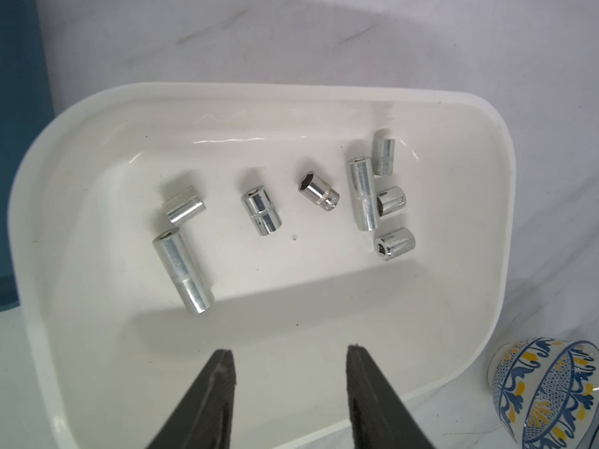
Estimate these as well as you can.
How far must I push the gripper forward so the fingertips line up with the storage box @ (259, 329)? about 74 millimetres
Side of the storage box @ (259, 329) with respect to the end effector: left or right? left
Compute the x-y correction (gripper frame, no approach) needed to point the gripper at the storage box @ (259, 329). 14 millimetres left; 77 millimetres down
